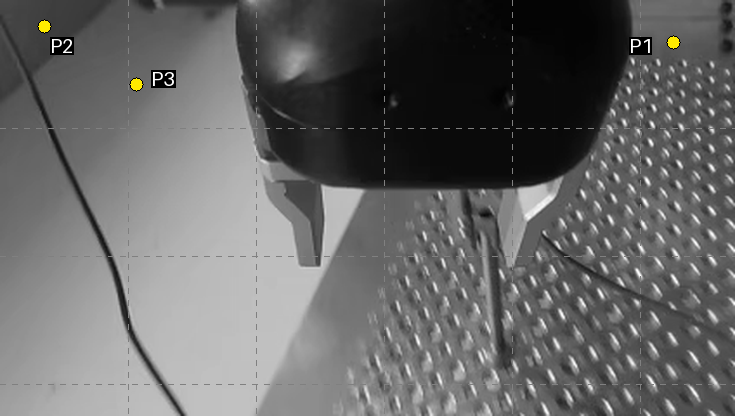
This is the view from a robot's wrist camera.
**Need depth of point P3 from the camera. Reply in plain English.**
The image puts point P3 at a depth of 197.4 centimetres.

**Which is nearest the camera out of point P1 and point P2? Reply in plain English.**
Of point P1 and point P2, the camera is closer to point P1.

